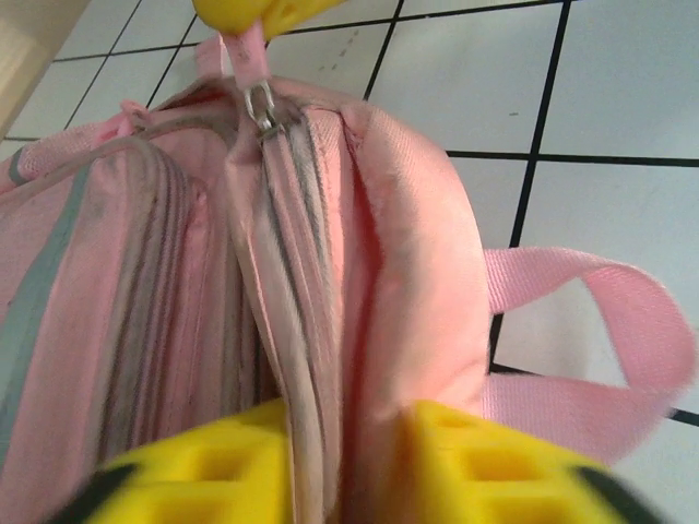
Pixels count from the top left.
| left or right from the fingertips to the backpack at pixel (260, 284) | left |
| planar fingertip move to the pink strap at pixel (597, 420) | right by 9cm, then down by 5cm |
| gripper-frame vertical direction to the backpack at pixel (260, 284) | up |
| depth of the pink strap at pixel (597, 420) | 15cm |
